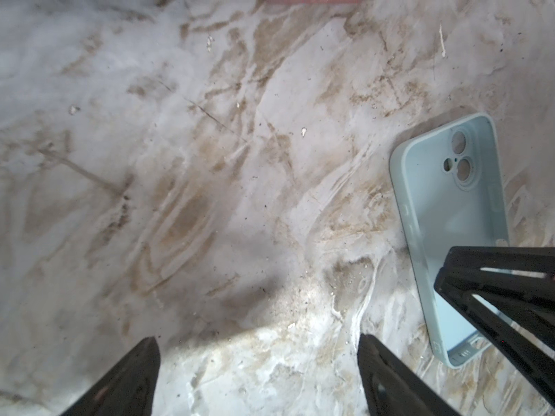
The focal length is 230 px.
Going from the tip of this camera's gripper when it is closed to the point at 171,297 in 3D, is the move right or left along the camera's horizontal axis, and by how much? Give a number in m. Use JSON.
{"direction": "left", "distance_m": 0.043}

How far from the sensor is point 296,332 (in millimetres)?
132

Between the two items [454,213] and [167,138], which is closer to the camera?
[167,138]

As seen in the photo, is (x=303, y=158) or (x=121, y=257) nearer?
(x=121, y=257)

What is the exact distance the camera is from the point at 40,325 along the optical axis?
0.089 meters

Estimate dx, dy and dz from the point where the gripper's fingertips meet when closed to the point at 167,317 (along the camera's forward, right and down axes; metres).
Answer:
(0.015, -0.045, -0.006)

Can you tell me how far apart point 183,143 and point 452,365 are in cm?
22.0

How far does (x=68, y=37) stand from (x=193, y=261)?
3.93 inches

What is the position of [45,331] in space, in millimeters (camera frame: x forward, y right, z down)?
(90, -99, 49)

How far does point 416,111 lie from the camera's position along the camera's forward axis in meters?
0.155

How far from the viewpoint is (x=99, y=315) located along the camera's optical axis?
0.316 feet

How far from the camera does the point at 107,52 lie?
0.311ft

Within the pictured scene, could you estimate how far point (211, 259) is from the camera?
113 millimetres

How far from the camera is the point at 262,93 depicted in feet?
0.391

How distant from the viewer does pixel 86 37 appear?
92 mm

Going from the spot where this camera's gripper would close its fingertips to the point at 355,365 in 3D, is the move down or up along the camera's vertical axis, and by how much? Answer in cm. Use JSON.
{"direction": "down", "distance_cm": 3.8}

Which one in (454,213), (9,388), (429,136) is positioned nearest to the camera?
(9,388)

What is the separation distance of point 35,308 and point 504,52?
12.05 inches

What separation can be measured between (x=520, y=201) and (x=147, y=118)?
0.264m

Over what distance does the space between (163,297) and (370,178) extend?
0.128 m

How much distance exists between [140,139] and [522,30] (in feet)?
0.859

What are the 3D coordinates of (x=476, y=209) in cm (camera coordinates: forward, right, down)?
(17.8, 14.0, 0.2)

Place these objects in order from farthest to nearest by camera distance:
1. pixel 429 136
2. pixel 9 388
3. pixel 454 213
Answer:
pixel 454 213 → pixel 429 136 → pixel 9 388

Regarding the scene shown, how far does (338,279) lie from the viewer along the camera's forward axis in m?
0.140

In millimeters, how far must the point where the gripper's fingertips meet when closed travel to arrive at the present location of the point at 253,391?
51

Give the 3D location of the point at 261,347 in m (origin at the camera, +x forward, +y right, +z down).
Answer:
(0.125, -0.009, 0.071)

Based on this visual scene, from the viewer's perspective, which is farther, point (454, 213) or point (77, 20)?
point (454, 213)
